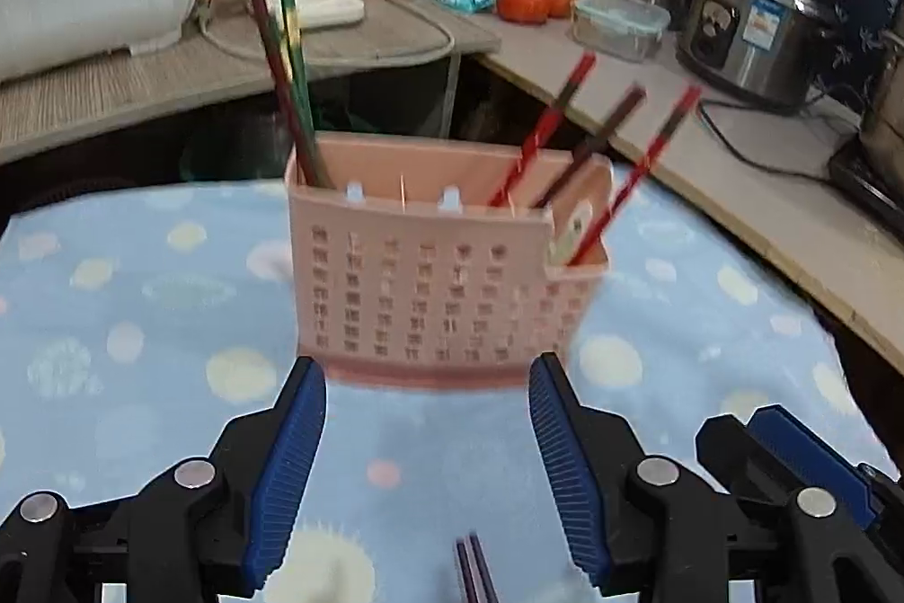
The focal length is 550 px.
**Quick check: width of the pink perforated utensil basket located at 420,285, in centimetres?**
~17.8 centimetres

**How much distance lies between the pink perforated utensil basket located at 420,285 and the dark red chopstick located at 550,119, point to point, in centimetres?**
~12.2 centimetres

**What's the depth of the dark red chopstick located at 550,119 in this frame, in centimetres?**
~31.4 centimetres

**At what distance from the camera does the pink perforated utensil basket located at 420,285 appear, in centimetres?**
~30.5 centimetres

